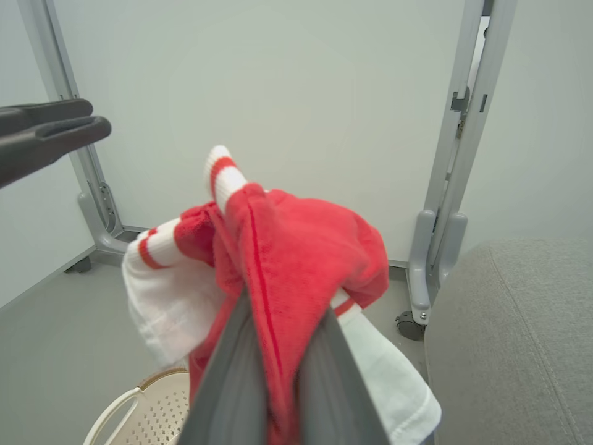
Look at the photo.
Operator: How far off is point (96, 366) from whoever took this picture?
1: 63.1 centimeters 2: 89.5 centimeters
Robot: 1: 63.1 centimeters
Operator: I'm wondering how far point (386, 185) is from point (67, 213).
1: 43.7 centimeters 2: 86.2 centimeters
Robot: 2: 86.2 centimeters
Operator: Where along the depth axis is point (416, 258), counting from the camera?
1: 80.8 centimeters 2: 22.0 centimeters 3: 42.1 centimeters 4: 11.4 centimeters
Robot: 1: 80.8 centimeters
